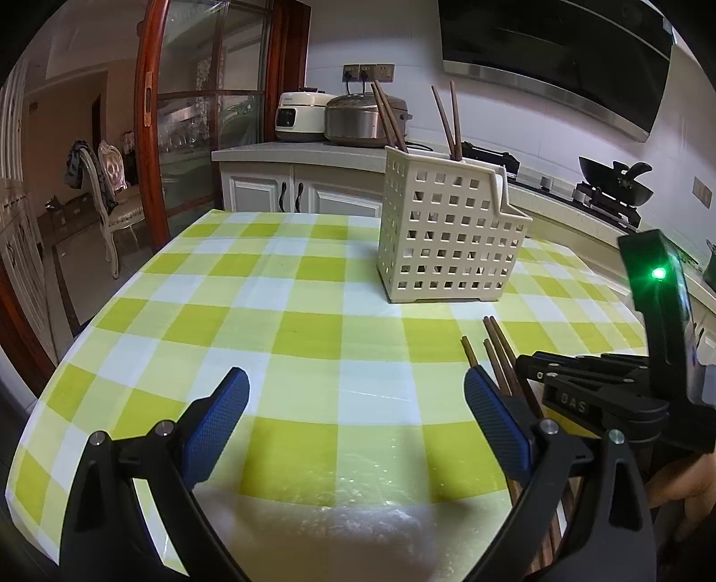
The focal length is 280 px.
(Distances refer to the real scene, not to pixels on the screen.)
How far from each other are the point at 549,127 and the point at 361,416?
1.231 metres

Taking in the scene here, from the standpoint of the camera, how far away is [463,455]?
0.150 metres

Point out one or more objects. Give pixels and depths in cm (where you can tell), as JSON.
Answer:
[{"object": "green-and-white checked cloth", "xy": [269, 314], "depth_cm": 25.4}, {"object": "chair", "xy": [126, 212], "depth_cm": 141.7}, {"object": "wok", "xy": [615, 181]}, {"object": "cream perforated utensil holder", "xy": [448, 233], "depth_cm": 24.3}]

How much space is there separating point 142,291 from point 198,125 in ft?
3.372

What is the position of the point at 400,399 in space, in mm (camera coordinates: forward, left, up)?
(188, -31, -75)

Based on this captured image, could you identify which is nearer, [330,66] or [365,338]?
[365,338]

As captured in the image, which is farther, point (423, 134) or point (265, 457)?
point (423, 134)

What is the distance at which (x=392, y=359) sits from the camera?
0.220 meters

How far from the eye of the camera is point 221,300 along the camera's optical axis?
0.870 feet

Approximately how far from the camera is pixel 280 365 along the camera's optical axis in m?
0.206

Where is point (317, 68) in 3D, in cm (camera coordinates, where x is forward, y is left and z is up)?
(105.0, 20.4, 115.5)

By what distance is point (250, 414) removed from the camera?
0.545 feet

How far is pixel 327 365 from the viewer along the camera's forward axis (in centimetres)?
21.0

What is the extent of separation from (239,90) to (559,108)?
1.429m

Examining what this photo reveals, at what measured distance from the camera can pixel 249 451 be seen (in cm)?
14.4

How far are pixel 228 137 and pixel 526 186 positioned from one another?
125.3 cm

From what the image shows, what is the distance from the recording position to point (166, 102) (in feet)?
2.204

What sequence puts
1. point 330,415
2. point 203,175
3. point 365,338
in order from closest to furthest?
point 330,415 < point 365,338 < point 203,175
